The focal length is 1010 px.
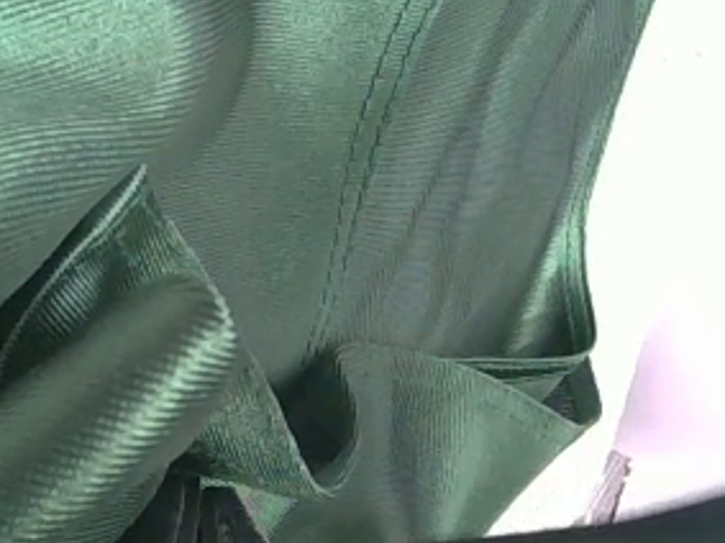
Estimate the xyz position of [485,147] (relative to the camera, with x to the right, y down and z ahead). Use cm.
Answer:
(2.6, -2.7, 23.1)

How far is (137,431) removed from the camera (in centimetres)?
11.0

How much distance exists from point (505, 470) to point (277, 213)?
0.15 metres

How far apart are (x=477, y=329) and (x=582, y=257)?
2.94 inches

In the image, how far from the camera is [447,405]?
0.784 ft

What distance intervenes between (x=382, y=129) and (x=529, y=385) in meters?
0.13

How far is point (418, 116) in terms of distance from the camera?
0.627 feet

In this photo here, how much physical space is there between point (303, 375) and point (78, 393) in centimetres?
7.8

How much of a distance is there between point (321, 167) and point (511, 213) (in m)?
0.11

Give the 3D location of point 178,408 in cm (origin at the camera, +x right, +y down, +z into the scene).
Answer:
(-2.2, 1.6, 11.6)

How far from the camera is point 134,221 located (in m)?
0.12

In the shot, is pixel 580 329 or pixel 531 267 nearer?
pixel 531 267

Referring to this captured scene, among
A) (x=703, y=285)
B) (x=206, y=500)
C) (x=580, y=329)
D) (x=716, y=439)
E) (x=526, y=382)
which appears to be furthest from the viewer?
(x=716, y=439)

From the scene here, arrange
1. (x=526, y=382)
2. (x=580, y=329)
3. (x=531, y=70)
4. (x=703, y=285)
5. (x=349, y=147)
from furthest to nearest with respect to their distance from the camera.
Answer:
(x=703, y=285), (x=580, y=329), (x=526, y=382), (x=531, y=70), (x=349, y=147)

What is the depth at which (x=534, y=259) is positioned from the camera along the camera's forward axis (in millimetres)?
295

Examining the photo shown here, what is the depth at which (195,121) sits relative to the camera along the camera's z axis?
12.8cm

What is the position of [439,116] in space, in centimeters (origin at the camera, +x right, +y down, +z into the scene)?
(1.4, -2.9, 20.1)

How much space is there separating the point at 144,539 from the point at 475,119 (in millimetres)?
135

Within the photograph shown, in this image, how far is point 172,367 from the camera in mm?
116

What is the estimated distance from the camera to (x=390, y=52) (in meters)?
0.17

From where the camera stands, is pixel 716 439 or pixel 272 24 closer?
pixel 272 24

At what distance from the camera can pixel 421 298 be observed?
22.4 cm

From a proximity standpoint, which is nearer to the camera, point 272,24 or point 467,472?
point 272,24
